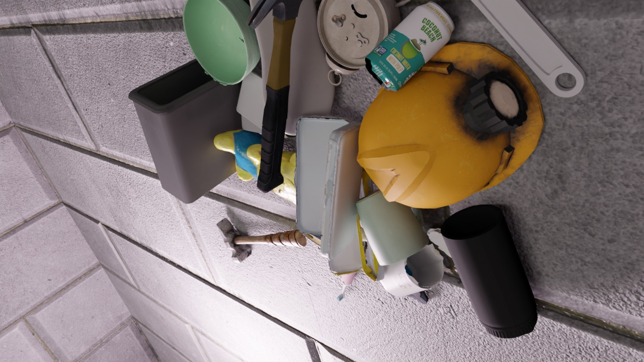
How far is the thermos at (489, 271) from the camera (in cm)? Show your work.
Edges: (466, 208), (515, 337)
Actual size across the line of sight ≈ 19.9 cm
Apparent size = √((515 − 466)² + (337 − 208)²) = 138 px
Focal length ≈ 460 px
Distance from the camera = focal length × actual size / apparent size = 460 × 19.9 / 138 = 66.3 cm
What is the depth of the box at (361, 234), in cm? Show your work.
Edges: (372, 181), (343, 280)
Actual size across the line of sight ≈ 17.6 cm
Apparent size = √((372 − 343)² + (280 − 181)²) = 103 px
Distance from the camera = focal length × actual size / apparent size = 460 × 17.6 / 103 = 78.6 cm
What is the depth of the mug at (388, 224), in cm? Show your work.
Edges: (374, 192), (407, 258)
Actual size across the line of sight ≈ 11.3 cm
Apparent size = √((407 − 374)² + (258 − 192)²) = 74 px
Distance from the camera = focal length × actual size / apparent size = 460 × 11.3 / 74 = 70.2 cm
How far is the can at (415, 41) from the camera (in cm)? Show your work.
Edges: (376, 80), (445, 11)
Actual size across the line of sight ≈ 11.4 cm
Apparent size = √((445 − 376)² + (80 − 11)²) = 98 px
Distance from the camera = focal length × actual size / apparent size = 460 × 11.4 / 98 = 53.5 cm
